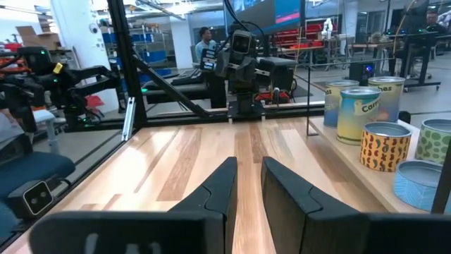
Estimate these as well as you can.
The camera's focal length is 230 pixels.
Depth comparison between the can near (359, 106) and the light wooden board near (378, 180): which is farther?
the can
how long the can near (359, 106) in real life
11.1 centimeters
